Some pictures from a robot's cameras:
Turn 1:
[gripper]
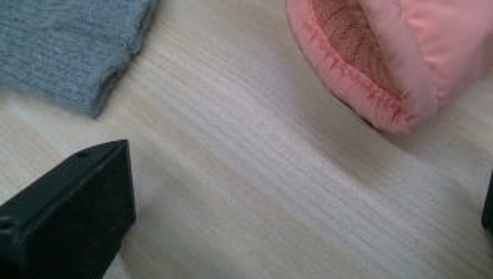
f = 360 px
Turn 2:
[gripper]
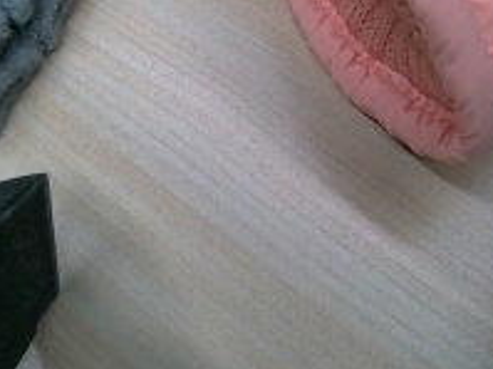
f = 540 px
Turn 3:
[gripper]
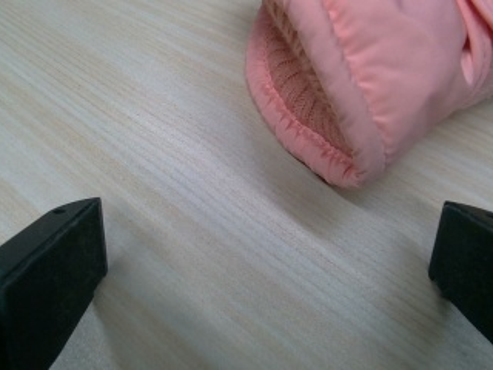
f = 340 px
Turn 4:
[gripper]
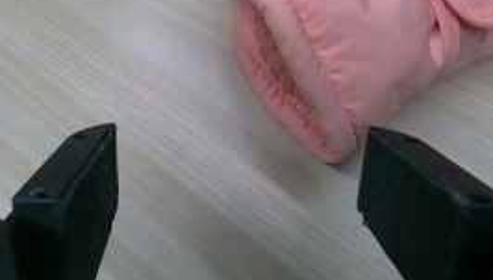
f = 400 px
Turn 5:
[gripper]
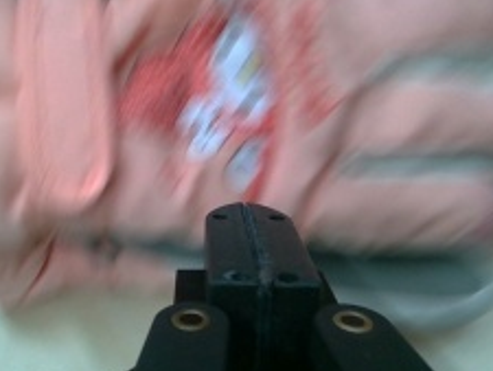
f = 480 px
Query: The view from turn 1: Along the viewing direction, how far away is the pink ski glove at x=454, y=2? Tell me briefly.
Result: Approximately 7.4 cm.
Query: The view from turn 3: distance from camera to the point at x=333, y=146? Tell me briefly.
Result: Roughly 10.1 cm.
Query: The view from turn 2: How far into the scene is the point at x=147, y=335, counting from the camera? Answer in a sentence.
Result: It's 9.6 cm away.
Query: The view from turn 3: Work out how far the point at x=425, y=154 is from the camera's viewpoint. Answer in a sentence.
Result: The depth is 11.6 cm.
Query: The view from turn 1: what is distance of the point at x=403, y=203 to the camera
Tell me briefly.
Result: 9.7 cm from the camera.
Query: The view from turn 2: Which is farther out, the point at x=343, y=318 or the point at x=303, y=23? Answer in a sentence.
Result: It would be the point at x=303, y=23.
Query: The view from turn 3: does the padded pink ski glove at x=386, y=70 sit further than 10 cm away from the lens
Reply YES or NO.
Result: NO
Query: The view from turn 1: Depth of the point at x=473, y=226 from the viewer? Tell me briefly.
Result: 9.3 cm.
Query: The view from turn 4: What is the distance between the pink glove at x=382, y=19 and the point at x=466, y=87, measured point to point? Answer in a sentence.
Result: That's roughly 6.1 cm.
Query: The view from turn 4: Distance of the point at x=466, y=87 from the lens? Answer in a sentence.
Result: I'd estimate 15.2 cm.
